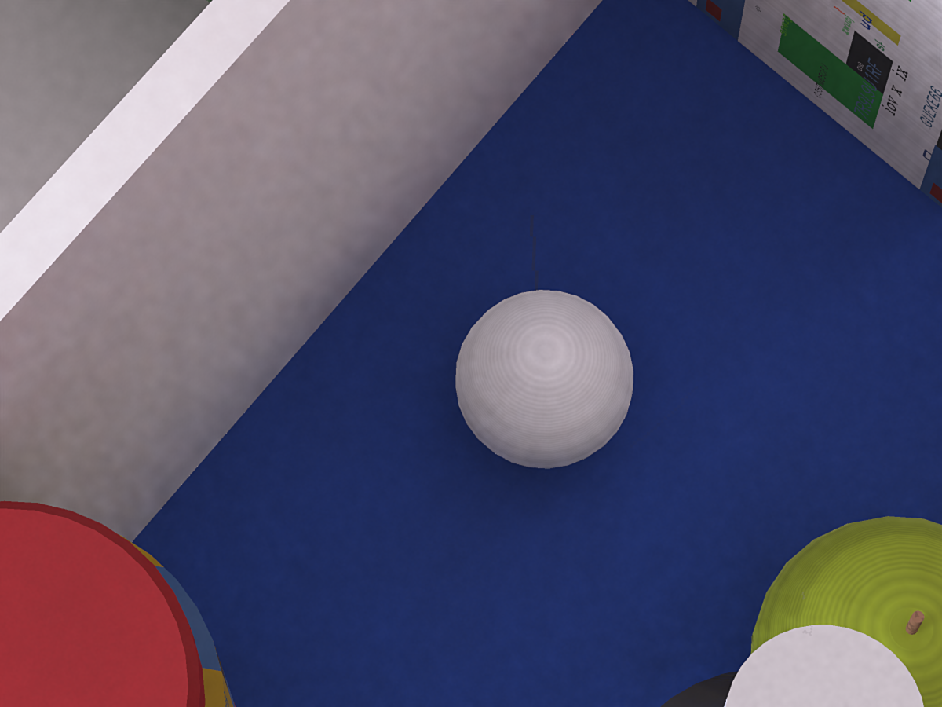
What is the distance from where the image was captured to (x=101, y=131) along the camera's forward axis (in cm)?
57.3

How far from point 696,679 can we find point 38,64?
21.3 cm

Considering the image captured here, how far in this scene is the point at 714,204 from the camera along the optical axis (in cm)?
75.0

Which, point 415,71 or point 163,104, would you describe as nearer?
point 163,104

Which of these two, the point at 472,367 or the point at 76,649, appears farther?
the point at 472,367

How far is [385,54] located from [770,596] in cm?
14.2

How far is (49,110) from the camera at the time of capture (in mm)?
755

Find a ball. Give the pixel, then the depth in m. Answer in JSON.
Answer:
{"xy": [544, 379], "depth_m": 0.695}

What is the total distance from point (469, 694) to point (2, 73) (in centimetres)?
18.6

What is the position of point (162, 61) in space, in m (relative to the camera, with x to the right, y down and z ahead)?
(-0.056, -0.053, 0.577)

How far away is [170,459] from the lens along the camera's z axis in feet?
2.32

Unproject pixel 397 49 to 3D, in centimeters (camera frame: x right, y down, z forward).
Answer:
(-1.5, -6.2, 65.5)

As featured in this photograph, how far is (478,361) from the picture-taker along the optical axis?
0.70 metres

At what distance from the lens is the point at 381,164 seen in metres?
0.70

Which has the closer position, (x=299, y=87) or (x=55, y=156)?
(x=299, y=87)

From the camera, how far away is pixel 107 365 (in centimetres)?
62.8

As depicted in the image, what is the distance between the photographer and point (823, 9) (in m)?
0.71

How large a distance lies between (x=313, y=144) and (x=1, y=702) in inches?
5.51
